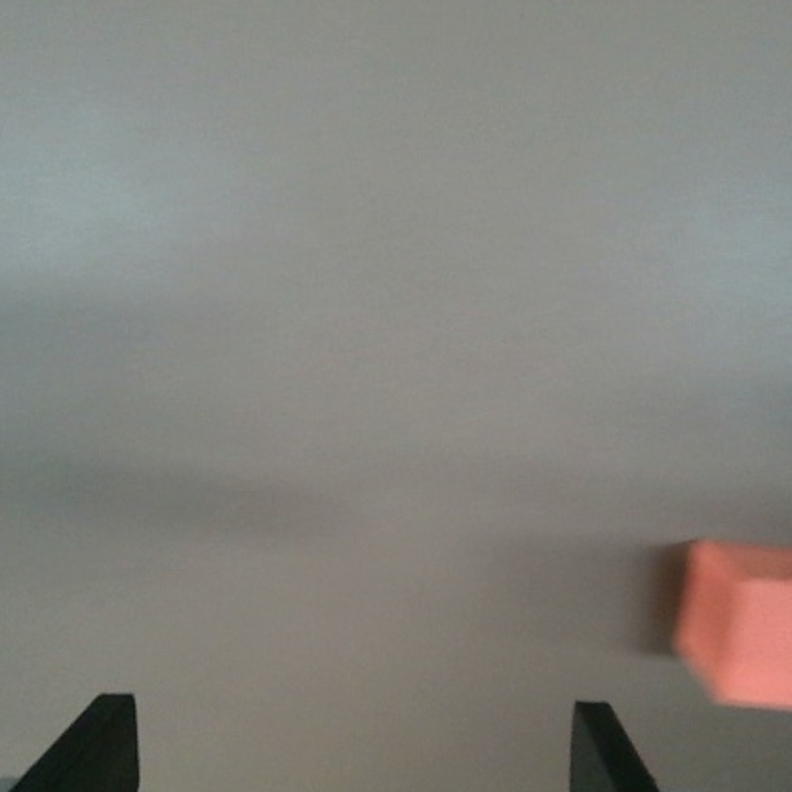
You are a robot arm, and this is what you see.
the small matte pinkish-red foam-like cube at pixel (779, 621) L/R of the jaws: right
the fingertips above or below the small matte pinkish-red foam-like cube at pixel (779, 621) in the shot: below
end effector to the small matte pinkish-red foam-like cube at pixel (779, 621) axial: 15.4cm
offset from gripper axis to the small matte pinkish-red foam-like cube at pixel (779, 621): 17.4cm to the right, 2.0cm down
